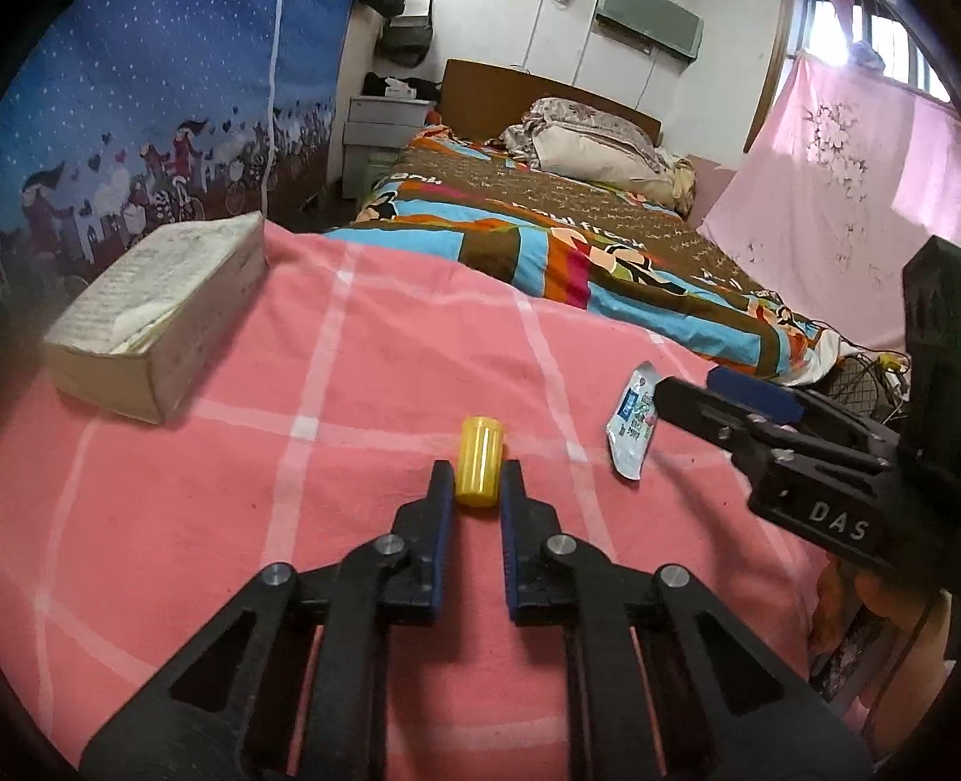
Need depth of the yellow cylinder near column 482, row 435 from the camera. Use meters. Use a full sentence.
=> Measured from the camera, the yellow cylinder near column 482, row 435 is 0.123 m away.
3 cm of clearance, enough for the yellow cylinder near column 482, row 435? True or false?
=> true
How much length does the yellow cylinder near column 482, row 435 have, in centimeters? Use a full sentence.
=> At its longest, the yellow cylinder near column 482, row 435 measures roughly 3.1 cm.
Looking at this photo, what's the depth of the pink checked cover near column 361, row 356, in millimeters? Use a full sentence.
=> The distance between the lens and the pink checked cover near column 361, row 356 is 153 mm.
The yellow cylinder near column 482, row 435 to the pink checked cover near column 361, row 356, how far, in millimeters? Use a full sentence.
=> distance from the yellow cylinder near column 482, row 435 to the pink checked cover near column 361, row 356 is roughly 66 mm
